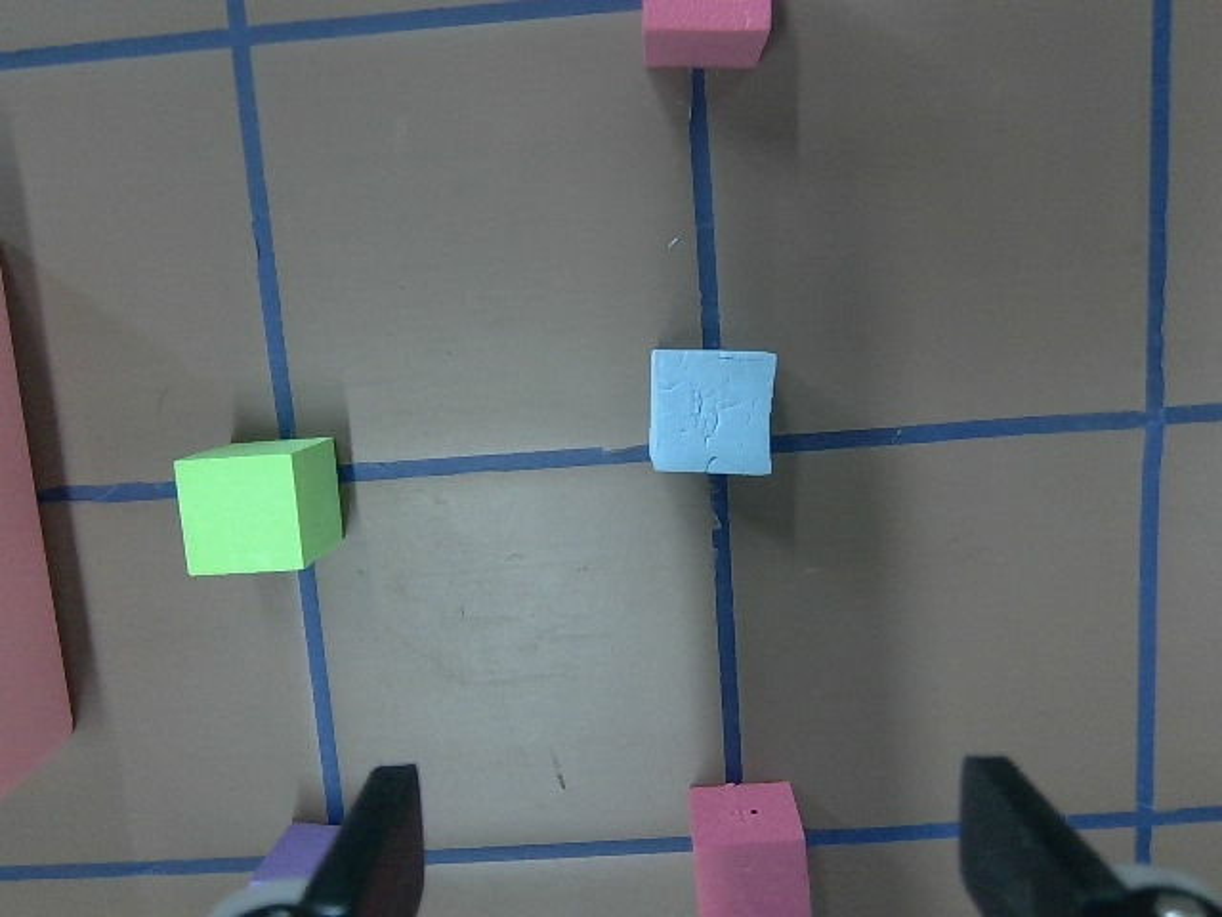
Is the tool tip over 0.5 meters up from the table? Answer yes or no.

no

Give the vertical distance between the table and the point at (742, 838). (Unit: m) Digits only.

0.045

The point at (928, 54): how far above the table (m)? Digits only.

0.000

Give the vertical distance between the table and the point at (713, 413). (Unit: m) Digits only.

0.059

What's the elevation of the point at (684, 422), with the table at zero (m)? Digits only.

0.059

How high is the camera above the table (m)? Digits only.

0.488

